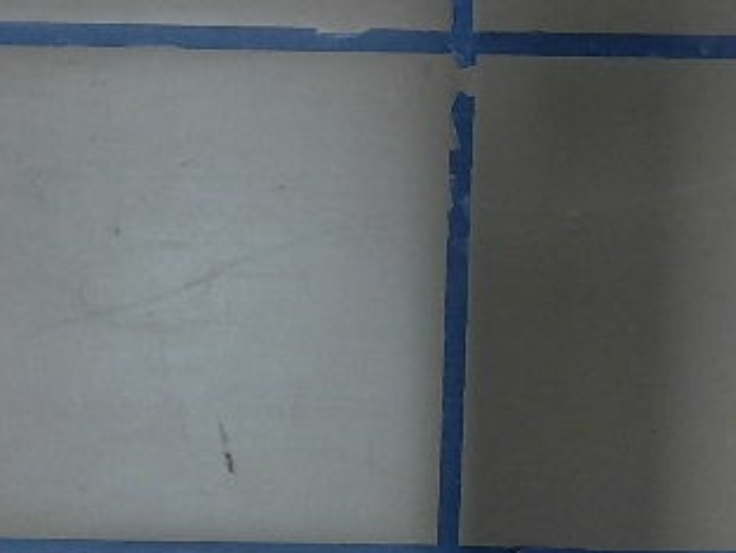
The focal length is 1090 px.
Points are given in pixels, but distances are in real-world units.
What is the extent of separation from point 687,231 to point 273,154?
187mm

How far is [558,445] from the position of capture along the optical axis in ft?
1.67

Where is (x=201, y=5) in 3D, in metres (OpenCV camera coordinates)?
(-0.072, -0.116, 0.462)

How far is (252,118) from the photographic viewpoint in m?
0.47

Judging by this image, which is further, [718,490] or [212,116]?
[718,490]

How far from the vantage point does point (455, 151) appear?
47.5cm

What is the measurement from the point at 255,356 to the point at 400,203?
97 millimetres

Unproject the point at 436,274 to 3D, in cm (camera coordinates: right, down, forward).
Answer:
(3.1, -0.1, 48.9)

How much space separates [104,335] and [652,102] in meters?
0.27

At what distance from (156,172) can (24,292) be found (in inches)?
3.26

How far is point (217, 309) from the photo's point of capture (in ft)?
1.63

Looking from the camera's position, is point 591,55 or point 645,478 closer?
point 591,55

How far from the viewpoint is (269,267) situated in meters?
0.49

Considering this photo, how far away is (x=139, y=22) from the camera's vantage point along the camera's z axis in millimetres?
465

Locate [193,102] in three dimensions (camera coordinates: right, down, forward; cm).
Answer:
(-7.6, -7.6, 47.3)

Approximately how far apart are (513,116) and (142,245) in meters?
0.17

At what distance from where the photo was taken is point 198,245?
489 millimetres

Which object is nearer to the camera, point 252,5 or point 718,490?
point 252,5

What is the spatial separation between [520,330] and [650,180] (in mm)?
89

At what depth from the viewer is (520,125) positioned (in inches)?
18.54

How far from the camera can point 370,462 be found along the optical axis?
1.684 ft
